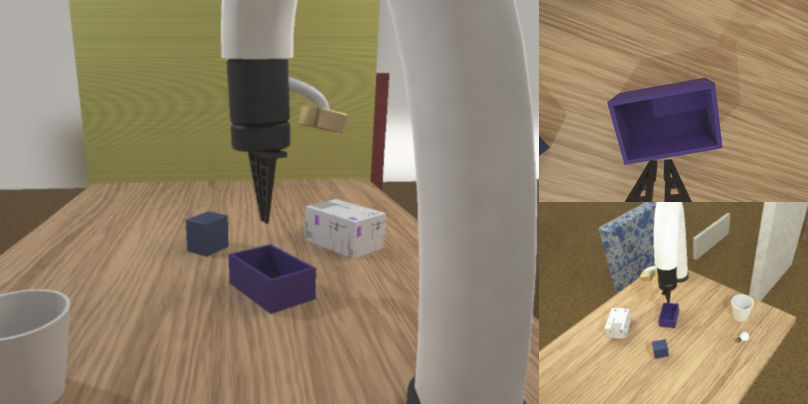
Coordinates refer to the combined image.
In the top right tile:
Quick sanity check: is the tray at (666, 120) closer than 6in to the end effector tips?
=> yes
